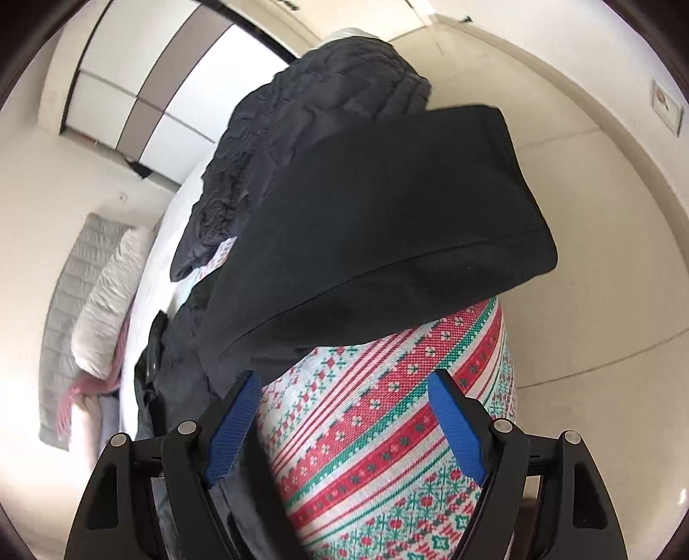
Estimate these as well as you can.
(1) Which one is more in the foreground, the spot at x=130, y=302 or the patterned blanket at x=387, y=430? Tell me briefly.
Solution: Closer: the patterned blanket at x=387, y=430
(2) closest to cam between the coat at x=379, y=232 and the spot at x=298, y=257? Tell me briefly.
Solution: The coat at x=379, y=232, it seems.
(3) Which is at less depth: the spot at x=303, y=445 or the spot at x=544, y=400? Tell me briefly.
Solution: the spot at x=303, y=445
